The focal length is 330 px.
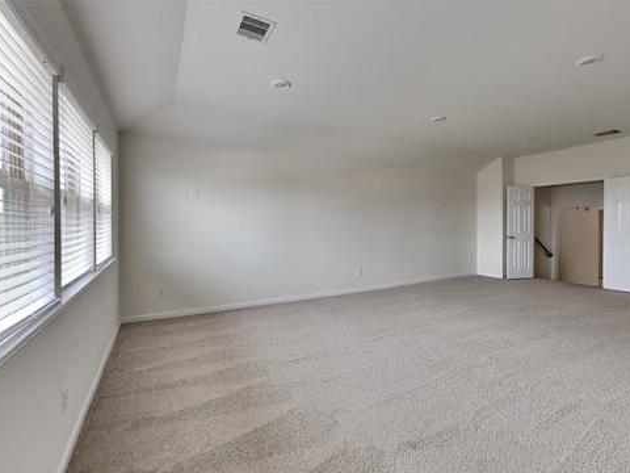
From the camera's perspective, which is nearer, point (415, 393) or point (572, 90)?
point (415, 393)

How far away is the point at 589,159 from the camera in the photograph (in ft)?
18.3

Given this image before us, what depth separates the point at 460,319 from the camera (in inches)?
153

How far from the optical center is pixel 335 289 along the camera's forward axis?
5.35 meters

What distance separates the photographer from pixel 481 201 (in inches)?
272

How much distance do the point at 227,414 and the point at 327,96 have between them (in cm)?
285

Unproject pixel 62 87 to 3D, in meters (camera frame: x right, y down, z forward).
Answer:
(-1.33, -0.79, 1.74)

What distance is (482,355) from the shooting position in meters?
2.86

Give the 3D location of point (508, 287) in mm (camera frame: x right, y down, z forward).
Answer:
(3432, 898, 5695)

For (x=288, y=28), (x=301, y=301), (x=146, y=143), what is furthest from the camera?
(x=301, y=301)

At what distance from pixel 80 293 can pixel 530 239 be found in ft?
24.4

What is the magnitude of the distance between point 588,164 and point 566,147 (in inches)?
18.2

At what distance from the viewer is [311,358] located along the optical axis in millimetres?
2885

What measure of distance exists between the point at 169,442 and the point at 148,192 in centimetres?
303

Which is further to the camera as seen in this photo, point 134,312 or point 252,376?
point 134,312

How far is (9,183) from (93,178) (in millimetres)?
1561

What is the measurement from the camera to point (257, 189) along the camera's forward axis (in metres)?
4.67

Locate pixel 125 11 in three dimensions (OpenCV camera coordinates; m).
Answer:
(-1.04, -1.23, 1.80)

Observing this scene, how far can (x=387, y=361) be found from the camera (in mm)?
2774

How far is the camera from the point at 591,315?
393 centimetres

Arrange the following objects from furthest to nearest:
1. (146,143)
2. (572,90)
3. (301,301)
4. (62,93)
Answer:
(301,301) > (146,143) > (572,90) > (62,93)

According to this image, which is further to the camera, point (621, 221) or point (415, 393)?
point (621, 221)

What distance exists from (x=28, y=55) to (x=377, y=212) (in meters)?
4.98
